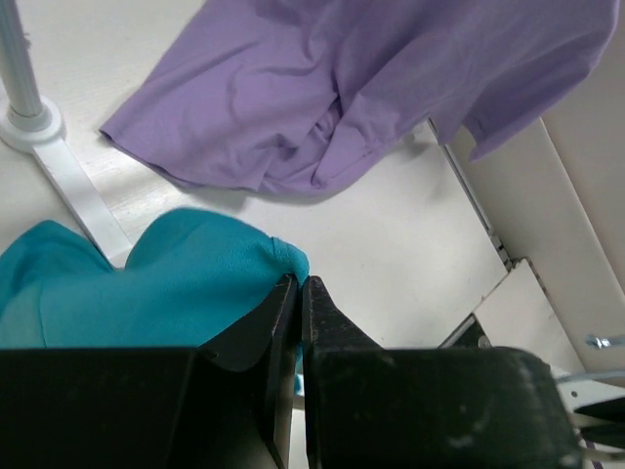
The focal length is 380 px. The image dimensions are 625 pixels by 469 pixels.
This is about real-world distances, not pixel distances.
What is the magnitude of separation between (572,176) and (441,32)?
33.5cm

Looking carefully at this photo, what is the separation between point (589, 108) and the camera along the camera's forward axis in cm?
55.7

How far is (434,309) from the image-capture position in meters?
0.615

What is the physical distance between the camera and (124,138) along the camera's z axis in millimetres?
438

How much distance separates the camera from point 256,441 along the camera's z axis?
0.212ft

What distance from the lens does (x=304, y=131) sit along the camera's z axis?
52.4 centimetres

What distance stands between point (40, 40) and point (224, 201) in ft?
0.874

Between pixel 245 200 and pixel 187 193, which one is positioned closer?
pixel 187 193

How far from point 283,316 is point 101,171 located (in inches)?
16.22

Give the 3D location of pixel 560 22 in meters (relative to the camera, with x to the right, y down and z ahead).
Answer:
(0.272, -0.241, 0.421)

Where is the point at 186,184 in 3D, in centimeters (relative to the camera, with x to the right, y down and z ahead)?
(-15.5, -6.7, 45.7)

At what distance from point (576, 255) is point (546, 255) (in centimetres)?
5.1

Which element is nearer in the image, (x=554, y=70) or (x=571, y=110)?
(x=554, y=70)

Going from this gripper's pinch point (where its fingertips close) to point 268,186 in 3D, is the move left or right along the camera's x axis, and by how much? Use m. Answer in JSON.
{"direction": "left", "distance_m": 0.055}

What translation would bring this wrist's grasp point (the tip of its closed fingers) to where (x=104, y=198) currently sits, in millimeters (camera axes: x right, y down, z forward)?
(-229, -62, 273)

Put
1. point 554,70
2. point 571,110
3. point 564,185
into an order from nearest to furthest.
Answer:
1. point 554,70
2. point 571,110
3. point 564,185

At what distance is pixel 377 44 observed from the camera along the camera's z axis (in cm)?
53.6

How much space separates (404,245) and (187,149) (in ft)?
1.163

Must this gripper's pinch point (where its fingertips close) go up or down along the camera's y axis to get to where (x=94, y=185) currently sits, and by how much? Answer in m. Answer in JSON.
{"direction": "up", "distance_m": 0.077}

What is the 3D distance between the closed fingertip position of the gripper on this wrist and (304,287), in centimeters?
2.3

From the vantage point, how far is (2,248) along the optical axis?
1.219ft

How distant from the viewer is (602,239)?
24.71 inches

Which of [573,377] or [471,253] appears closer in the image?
[573,377]

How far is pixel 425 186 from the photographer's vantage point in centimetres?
66.1

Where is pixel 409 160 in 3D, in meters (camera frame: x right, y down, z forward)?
(0.162, -0.136, 0.655)

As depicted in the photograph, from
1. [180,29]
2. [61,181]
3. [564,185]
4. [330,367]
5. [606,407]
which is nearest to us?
[330,367]

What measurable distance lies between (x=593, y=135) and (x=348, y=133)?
0.370m
